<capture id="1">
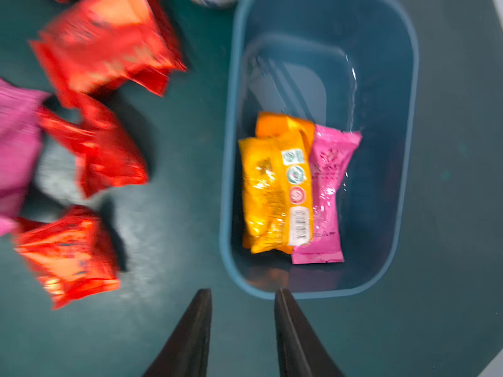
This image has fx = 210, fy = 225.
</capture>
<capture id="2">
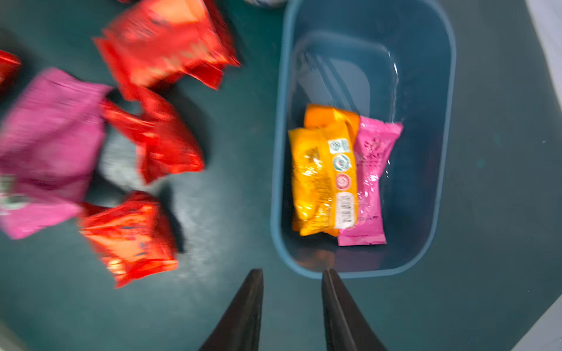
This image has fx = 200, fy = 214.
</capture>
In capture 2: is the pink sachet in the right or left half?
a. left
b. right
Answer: b. right
